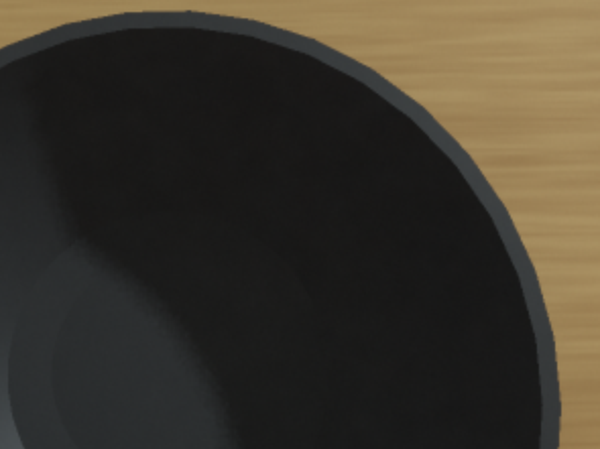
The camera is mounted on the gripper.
Of the surface at (564, 129) and the surface at (210, 92), the shallower in depth is the surface at (210, 92).
Seen from the camera, of the surface at (259, 301) and the surface at (86, 29) the further one is the surface at (259, 301).
The bowl near (165, 354) sits 17 cm from the camera.
